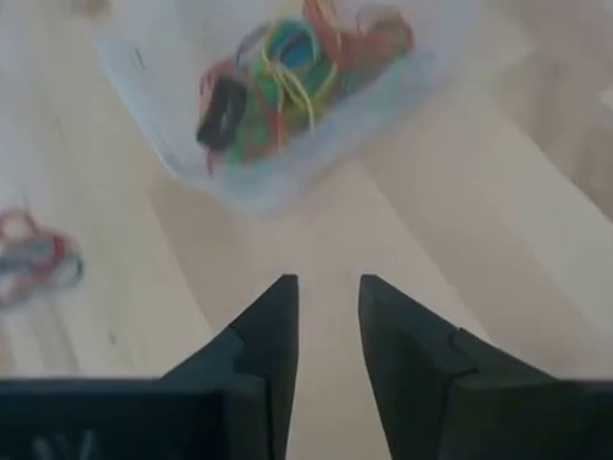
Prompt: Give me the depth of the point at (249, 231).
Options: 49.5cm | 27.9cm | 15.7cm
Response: 27.9cm

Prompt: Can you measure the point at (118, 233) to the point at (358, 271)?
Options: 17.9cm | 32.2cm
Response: 17.9cm

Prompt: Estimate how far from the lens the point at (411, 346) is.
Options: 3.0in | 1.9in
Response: 3.0in

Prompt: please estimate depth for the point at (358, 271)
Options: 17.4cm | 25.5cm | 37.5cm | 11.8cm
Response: 25.5cm

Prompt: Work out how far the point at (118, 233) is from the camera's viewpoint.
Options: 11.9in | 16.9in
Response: 11.9in

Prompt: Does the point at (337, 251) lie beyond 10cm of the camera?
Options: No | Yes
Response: Yes

